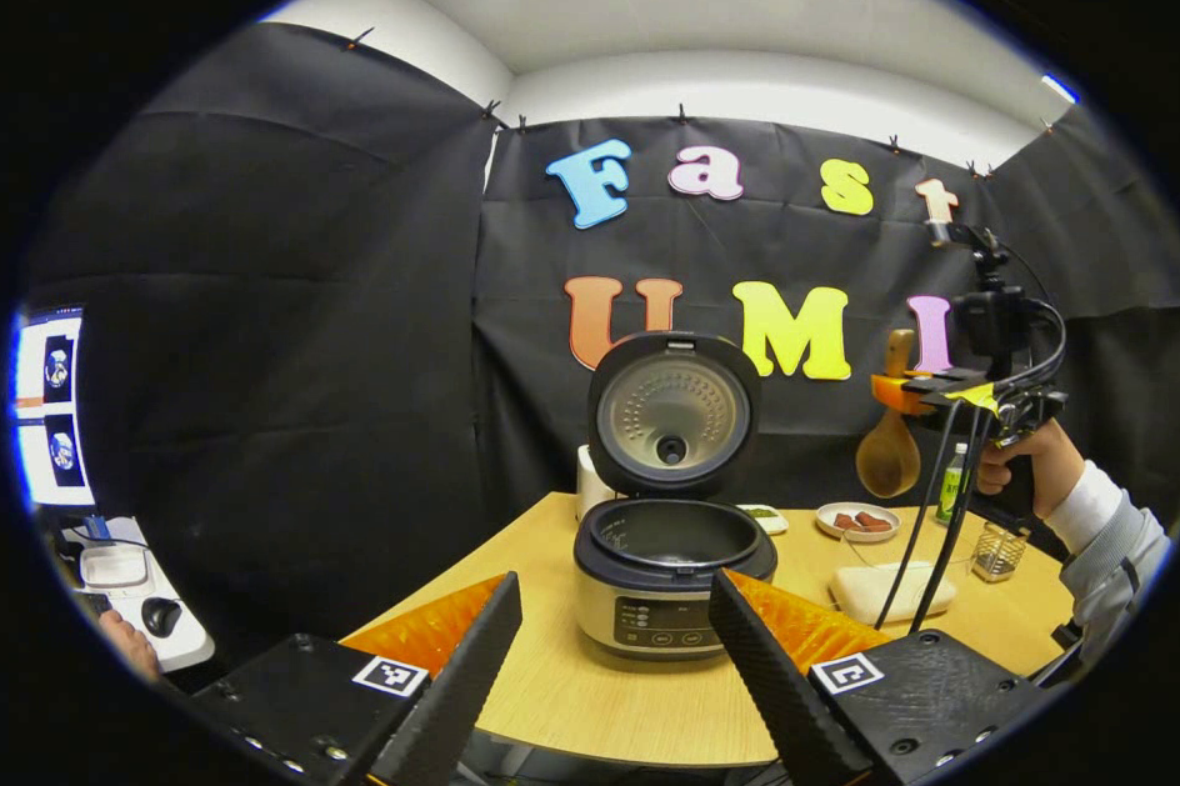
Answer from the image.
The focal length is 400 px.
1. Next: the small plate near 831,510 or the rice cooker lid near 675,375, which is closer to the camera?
The rice cooker lid.
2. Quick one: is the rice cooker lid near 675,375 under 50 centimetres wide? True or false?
True.
